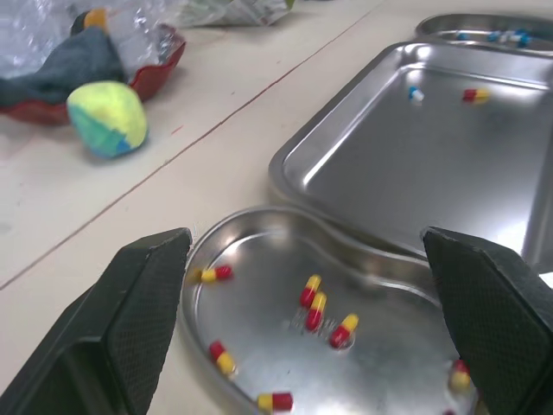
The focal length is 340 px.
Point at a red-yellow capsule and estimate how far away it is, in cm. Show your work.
Location: (308, 294)
Edge pixels: (303, 306), (316, 275)
Size in pixels = sqrt((316 - 303)**2 + (306 - 275)**2) = 34 px
True size ~ 2.2 cm
Depth = focal length * true size / size in pixels = 340 * 2.2 / 34 = 22.0 cm
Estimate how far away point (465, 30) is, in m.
0.45
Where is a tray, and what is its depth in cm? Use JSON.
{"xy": [392, 371], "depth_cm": 17.2}
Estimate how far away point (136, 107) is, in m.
0.31
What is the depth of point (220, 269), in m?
0.22
